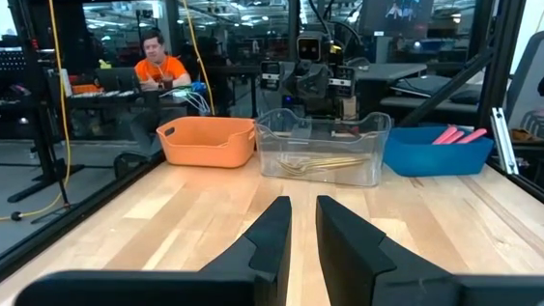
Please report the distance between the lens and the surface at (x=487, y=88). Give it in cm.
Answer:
66.5 centimeters.
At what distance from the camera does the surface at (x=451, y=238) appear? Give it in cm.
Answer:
40.9 centimeters.
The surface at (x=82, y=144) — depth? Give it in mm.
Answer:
3772 millimeters.
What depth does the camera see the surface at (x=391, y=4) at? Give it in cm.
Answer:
107.4 centimeters.
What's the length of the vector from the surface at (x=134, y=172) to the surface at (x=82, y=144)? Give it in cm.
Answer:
375.1 centimeters.
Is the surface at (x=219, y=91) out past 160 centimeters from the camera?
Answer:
Yes.
